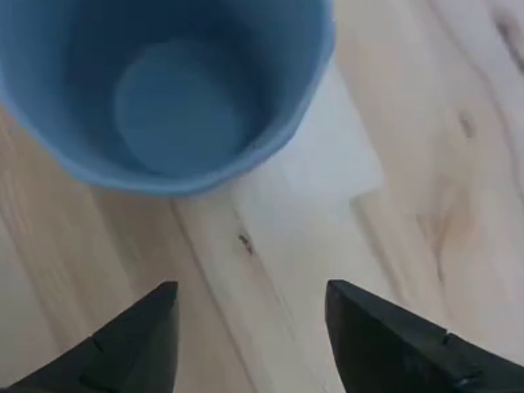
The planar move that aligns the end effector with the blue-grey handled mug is four centimetres to the left and five centimetres up.
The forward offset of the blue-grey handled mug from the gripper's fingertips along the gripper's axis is twelve centimetres.
